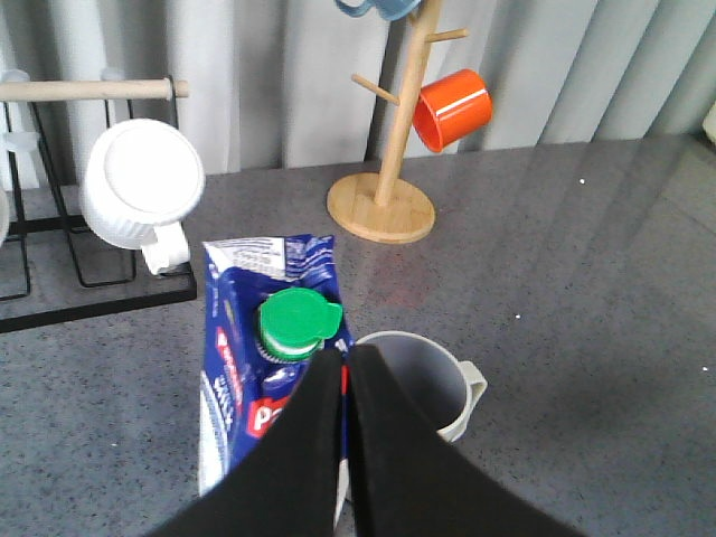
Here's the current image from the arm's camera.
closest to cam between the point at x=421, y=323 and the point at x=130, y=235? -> the point at x=130, y=235
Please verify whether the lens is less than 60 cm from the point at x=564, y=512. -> yes
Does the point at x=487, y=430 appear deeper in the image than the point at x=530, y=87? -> no
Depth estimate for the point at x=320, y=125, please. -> 68.3 cm
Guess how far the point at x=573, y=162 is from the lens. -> 83.5 cm
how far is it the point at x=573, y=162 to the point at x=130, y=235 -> 66.1 cm
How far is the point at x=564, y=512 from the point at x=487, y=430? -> 7.6 cm
